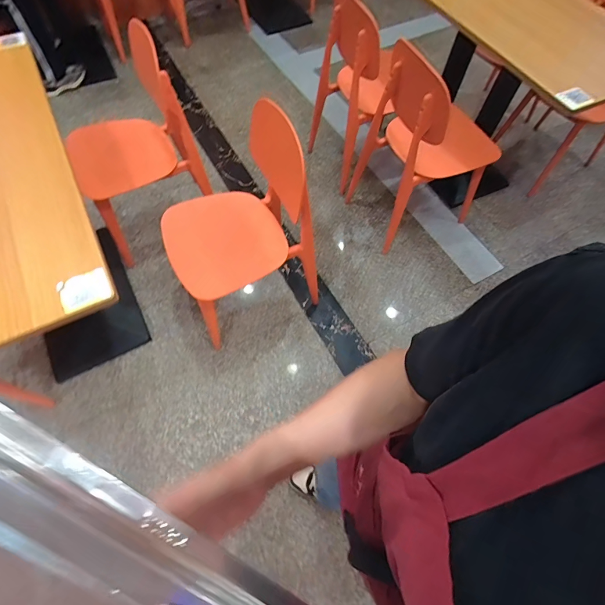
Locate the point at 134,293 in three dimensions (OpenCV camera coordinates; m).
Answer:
(-0.771, -0.041, 1.633)

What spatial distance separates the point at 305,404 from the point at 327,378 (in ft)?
0.486

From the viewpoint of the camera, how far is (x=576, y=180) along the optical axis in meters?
2.237

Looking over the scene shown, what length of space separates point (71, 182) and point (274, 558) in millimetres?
1277

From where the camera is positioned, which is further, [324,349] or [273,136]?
[324,349]

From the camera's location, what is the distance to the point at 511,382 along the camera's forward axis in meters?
0.201

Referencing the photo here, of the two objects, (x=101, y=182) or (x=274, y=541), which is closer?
(x=274, y=541)

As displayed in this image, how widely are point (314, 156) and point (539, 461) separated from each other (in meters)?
2.125

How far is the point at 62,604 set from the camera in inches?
7.86

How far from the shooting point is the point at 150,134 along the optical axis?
1.401 metres

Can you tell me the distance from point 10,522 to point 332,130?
2294 mm

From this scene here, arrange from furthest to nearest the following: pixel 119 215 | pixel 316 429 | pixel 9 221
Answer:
pixel 119 215
pixel 9 221
pixel 316 429

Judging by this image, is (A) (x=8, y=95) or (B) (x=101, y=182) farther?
(B) (x=101, y=182)

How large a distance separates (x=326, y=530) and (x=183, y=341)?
90.6 cm

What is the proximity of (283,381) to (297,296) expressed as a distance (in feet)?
1.330

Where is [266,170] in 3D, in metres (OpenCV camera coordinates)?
(-0.117, -0.426, 1.145)

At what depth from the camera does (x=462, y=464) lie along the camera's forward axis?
20.5cm

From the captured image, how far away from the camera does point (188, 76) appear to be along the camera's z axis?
229.5 centimetres

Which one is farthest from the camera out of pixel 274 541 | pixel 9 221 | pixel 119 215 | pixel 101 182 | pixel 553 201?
pixel 553 201

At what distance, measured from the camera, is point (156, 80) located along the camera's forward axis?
46.91 inches

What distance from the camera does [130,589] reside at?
0.215m

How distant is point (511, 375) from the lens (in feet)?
0.662

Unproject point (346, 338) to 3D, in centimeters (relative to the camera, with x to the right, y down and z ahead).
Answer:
(19.1, 15.8, 154.5)
